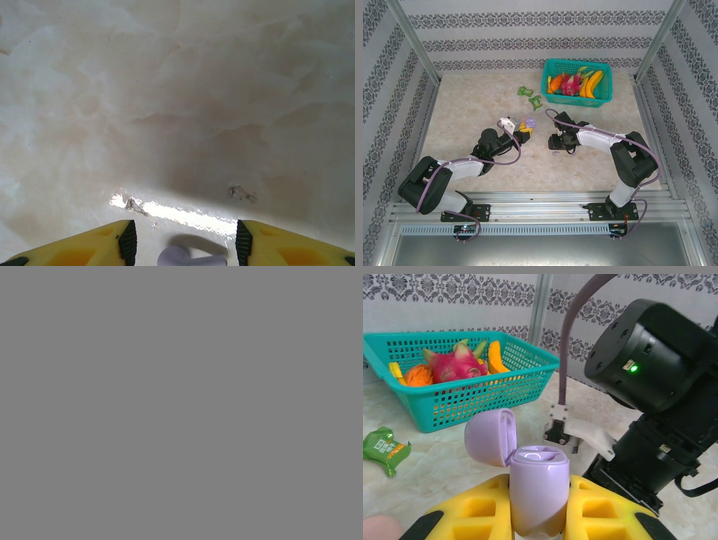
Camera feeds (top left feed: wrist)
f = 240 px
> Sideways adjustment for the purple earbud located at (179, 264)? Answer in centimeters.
0.3 cm left
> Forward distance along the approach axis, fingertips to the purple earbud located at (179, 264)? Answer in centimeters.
0.6 cm
